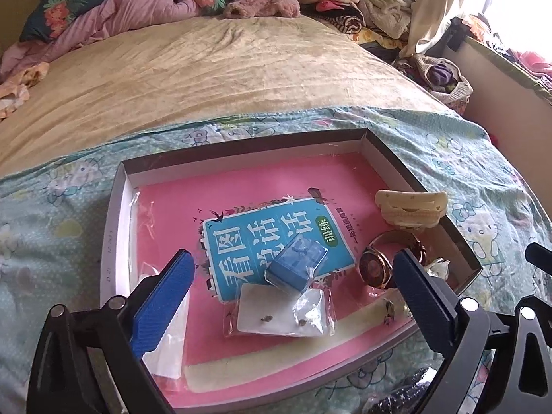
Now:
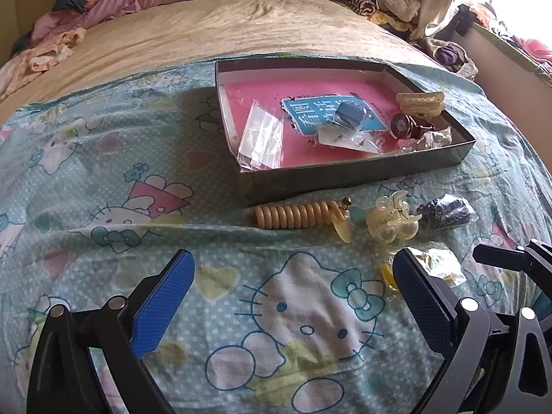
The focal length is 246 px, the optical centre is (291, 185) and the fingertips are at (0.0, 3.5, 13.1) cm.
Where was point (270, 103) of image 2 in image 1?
[188, 229]
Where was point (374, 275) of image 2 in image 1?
out of view
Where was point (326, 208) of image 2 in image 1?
out of view
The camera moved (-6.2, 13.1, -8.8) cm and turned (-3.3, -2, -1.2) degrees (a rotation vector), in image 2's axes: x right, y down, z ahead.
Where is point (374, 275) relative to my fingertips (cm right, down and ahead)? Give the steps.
Match in image 1: out of view, so can't triangulate
Depth ≈ 17.2 cm
Right of the camera ≈ 6.4 cm
Down from the camera ≈ 6.9 cm
Offset = (right, down, depth) − fingertips = (6.4, 6.9, 17.2) − (0.0, 3.5, 13.1) = (6.4, 3.4, 4.1) cm
Is that point where the fingertips would close? no
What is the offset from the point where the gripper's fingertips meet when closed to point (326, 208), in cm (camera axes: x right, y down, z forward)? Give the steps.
Match in image 1: out of view, so can't triangulate
Depth ≈ 18.1 cm
Right of the camera = (x − centre x) × depth / focal length = (326 − 291) × 18.1 / 246 = 2.6 cm
Down from the camera = (y − centre y) × depth / focal length = (208 − 185) × 18.1 / 246 = 1.7 cm
Offset = (right, down, depth) − fingertips = (2.6, 1.7, 18.1) − (0.0, 3.5, 13.1) = (2.6, -1.8, 5.0) cm
Is that point where the fingertips would close? no
